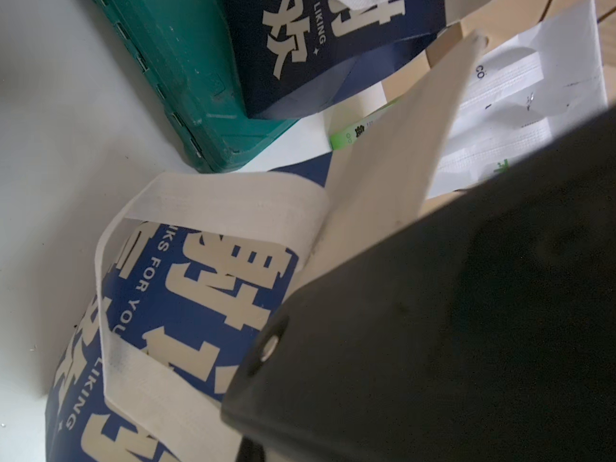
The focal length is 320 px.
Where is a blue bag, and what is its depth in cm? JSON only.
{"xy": [315, 50], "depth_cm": 22.4}
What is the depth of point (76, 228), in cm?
26.1
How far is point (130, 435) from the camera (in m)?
0.159
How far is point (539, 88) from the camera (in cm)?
30.7
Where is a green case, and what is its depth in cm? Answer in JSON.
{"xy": [166, 19], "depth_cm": 25.5}
